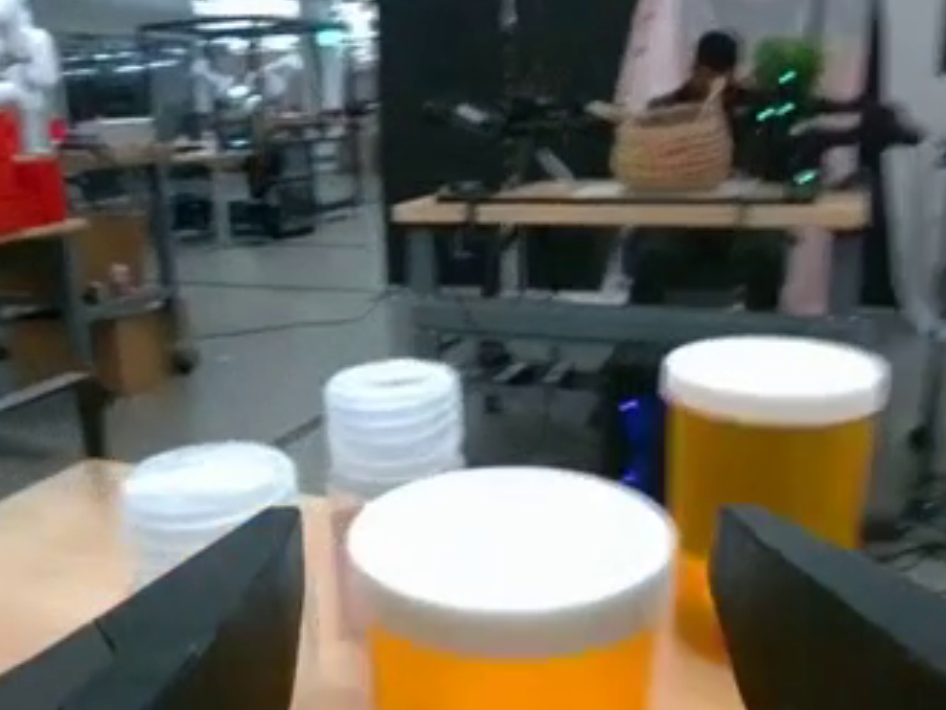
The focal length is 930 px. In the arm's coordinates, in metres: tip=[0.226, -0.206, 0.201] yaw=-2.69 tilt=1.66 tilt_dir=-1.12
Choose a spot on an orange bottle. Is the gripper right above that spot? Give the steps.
Orange bottle: pixel (516, 665)
Spot straight below the gripper: (509, 632)
Offset right in the image: about 0.000 m
Offset up in the image: about 0.001 m
Image right, in the arm's axes = (cos(yaw), sin(yaw)) = (cos(-2.69), sin(-2.69)) = (-0.900, -0.436)
Image up, in the arm's axes = (-sin(yaw), cos(yaw)) = (0.436, -0.900)
Move = offset right * image right + offset up * image up = 0.000 * (-0.900, -0.436) + 0.001 * (0.436, -0.900) = (0.000, -0.001) m
Target = tip + move = (0.226, -0.206) + (0.000, -0.001) = (0.226, -0.207) m
Distance to move = sqrt(0.000^2 + (-0.001)^2) = 0.001 m
Lined up (within 0.02 m)? 0.001 < 0.02, so yes
